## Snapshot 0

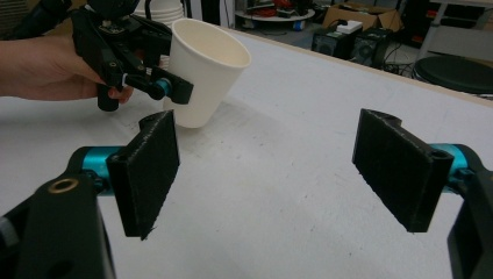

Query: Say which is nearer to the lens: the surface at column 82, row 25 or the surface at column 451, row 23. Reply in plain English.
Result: The surface at column 82, row 25 is nearer the lens.
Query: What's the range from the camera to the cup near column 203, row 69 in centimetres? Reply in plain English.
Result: 23.0 centimeters.
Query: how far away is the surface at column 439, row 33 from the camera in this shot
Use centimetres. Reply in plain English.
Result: The camera is 145.5 centimeters from the surface at column 439, row 33.
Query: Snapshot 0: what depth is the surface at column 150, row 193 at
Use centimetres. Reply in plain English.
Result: 8.2 centimeters.
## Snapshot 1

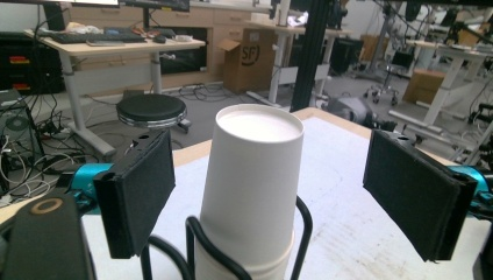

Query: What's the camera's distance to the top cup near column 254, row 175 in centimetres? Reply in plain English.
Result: That's 14.1 centimeters.
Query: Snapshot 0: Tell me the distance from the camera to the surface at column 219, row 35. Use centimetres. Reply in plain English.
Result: I'd say 27.3 centimeters.
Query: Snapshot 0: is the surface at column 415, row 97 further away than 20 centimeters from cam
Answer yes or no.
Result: Yes
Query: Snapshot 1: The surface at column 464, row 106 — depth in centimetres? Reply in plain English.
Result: It's roughly 273.6 centimeters from the lens.
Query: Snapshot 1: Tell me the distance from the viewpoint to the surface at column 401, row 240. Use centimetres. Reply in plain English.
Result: The depth is 34.5 centimeters.
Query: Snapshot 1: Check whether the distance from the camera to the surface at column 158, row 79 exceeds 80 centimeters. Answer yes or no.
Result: Yes
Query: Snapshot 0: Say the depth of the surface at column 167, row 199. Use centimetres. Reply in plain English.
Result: Approximately 22.3 centimeters.
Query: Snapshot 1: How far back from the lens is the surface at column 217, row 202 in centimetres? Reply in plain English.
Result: 15.5 centimeters, roughly.
